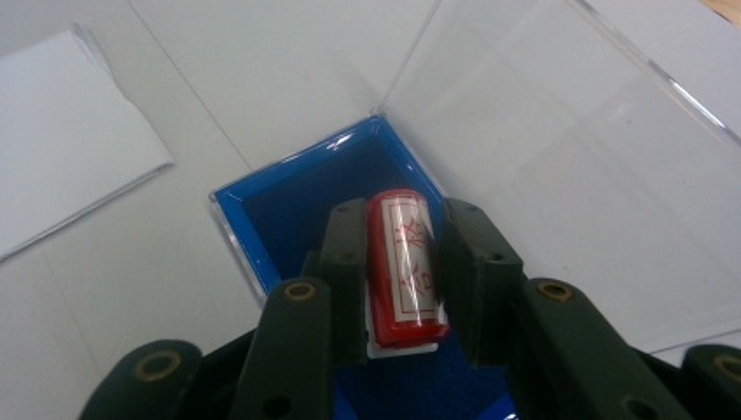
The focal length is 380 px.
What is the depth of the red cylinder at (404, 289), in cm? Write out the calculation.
Physical size ≈ 4.1 cm
Endpoints: (389, 192), (413, 346)
Size in the image = √((413 - 389)² + (346 - 192)²) = 156 px
Distance = focal length · physical size / size in the image = 380 · 4.1 / 156 = 10.0 cm
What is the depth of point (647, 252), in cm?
17.5
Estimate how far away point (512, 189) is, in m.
0.183
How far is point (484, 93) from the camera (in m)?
0.206
